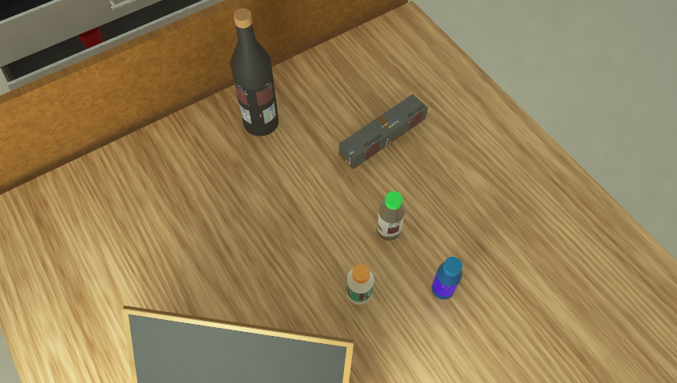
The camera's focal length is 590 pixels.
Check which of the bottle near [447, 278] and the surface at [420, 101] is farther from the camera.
Between the bottle near [447, 278] and the surface at [420, 101], the one lying at greater depth is the surface at [420, 101].

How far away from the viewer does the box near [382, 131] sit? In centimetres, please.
The box near [382, 131] lies at roughly 120.3 centimeters from the camera.

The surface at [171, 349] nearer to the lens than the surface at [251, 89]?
Yes

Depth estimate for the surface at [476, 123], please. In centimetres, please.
In this image, the depth of the surface at [476, 123] is roughly 126.6 centimeters.

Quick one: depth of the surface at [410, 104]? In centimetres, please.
Relative to the camera, the surface at [410, 104] sits at a depth of 123.9 centimeters.

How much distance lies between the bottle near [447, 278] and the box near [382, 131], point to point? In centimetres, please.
A string stretched from the bottle near [447, 278] to the box near [382, 131] would measure 35.4 centimeters.

